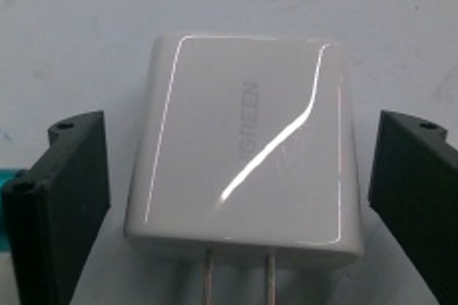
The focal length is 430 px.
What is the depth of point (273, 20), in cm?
13.6
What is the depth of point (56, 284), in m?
0.071
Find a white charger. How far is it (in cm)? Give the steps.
Location: (239, 154)
Edge pixels: (132, 180), (357, 191)
Size in the image = √((357 - 132)² + (191 - 180)²) = 225 px
Actual size ≈ 4.5 cm
Depth = focal length × actual size / size in the image = 430 × 4.5 / 225 = 8.6 cm
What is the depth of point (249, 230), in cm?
8.1
